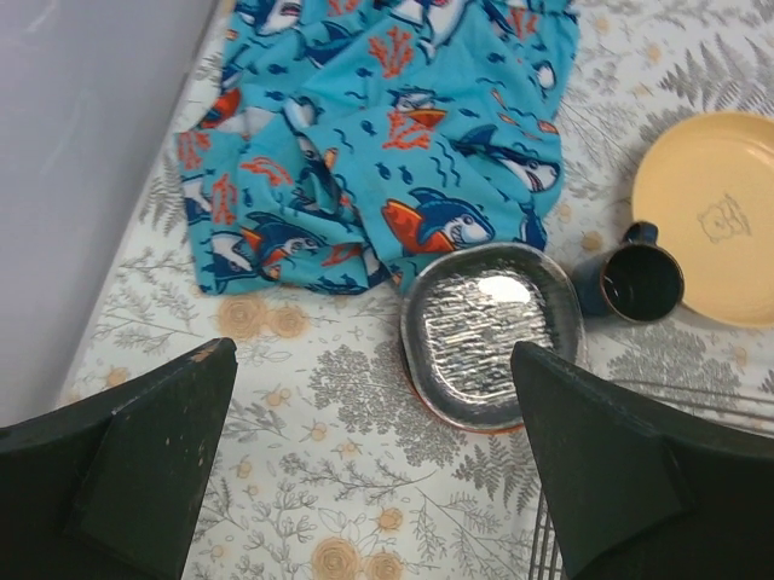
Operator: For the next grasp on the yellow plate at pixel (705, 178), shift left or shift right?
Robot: right
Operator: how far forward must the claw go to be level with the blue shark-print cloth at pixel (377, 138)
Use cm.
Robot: 24.3
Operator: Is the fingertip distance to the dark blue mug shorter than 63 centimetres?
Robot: Yes
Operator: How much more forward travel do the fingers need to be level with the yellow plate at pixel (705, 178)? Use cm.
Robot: 28.6
